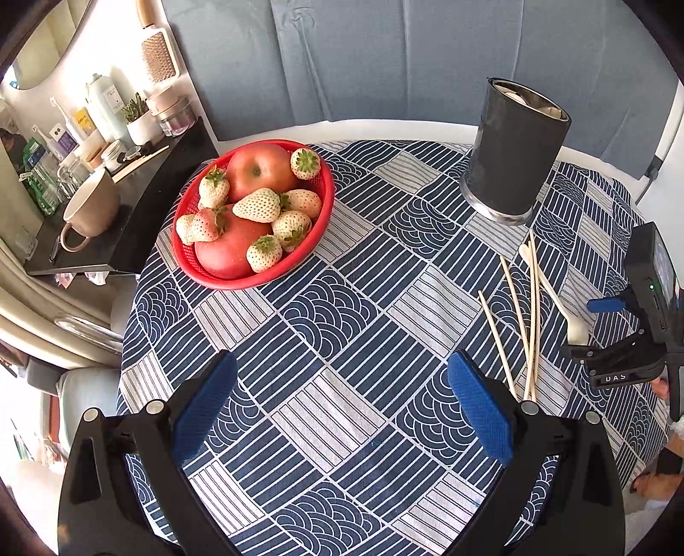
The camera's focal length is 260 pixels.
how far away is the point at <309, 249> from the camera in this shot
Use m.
0.218 m
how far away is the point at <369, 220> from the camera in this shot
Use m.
0.308 m
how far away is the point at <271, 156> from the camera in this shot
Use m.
0.229 m
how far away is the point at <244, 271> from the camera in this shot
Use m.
0.218 m
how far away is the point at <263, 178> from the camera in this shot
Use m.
0.229 m
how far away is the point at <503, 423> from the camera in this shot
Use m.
0.060 m
